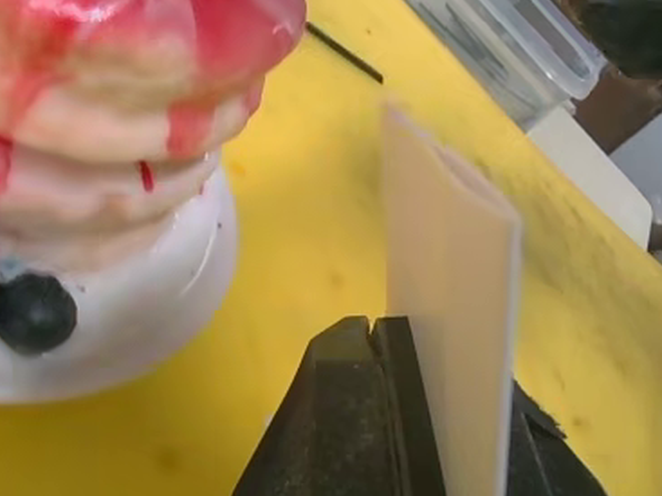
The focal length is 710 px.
pixel (554, 466)-to-pixel (545, 253) depth gap:
25.9 centimetres
pixel (199, 110) z-depth:
11.4 centimetres
pixel (361, 480) depth (from camera):
6.0 centimetres
sensor-to-pixel (552, 228) distance:
34.9 centimetres
